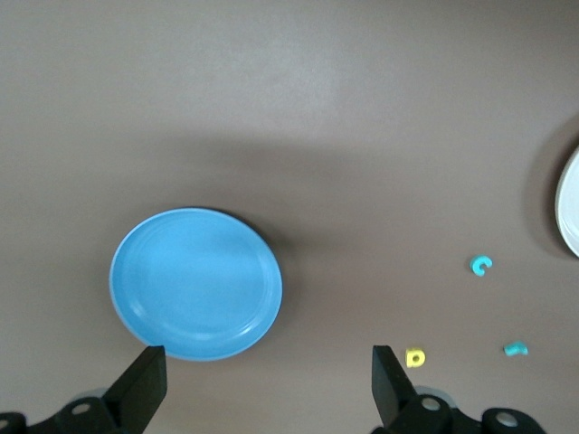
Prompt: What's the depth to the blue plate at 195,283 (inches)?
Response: It's about 16.8 inches away.

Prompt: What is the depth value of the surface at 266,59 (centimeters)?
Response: Roughly 36.1 centimeters.

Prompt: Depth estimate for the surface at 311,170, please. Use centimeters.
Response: It's about 39.8 centimeters away.

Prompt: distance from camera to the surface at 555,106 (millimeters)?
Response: 387 millimeters from the camera.

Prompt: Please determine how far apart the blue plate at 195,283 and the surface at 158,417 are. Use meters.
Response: Close to 0.225 meters.

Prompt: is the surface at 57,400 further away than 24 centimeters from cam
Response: Yes

